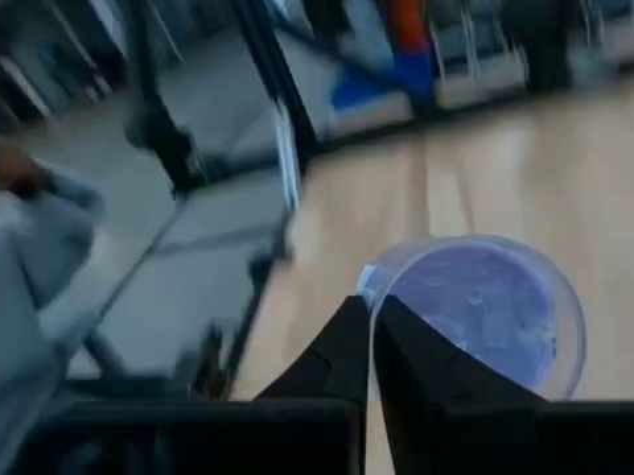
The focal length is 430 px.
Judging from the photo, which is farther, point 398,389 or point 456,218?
point 456,218

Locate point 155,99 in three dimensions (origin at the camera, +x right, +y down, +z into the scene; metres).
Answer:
(-0.273, -0.233, 0.727)

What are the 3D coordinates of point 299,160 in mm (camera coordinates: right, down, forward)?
(-29, -126, 700)

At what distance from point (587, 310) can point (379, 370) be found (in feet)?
0.978

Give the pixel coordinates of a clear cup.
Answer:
(482,317)

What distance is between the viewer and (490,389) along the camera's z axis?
0.060 metres

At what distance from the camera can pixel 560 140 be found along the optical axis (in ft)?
1.622

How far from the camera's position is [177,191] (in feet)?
2.650

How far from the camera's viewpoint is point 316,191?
2.061ft

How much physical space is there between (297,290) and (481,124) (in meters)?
0.359

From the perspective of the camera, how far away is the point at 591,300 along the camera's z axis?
322 millimetres

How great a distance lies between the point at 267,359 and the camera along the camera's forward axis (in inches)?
16.00

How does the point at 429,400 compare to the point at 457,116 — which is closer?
the point at 429,400

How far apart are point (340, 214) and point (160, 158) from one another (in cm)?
39.9

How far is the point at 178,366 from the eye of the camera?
1.202ft

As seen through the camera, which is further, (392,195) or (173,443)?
(392,195)

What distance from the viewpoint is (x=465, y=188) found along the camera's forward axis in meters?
0.497

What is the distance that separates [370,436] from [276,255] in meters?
0.267
